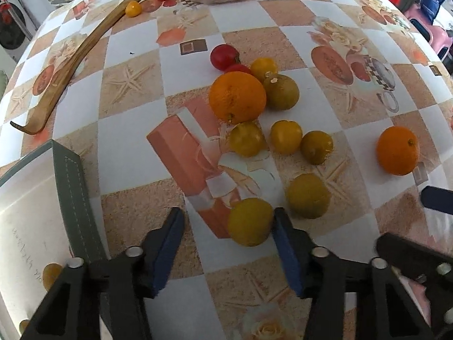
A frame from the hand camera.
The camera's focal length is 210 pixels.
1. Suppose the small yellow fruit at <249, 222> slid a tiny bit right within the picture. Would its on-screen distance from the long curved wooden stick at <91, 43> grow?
yes
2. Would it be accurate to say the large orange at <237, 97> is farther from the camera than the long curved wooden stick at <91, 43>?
no
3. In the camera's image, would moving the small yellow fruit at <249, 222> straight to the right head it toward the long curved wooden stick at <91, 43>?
no
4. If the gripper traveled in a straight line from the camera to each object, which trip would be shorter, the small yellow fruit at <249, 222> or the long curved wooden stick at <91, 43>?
the small yellow fruit
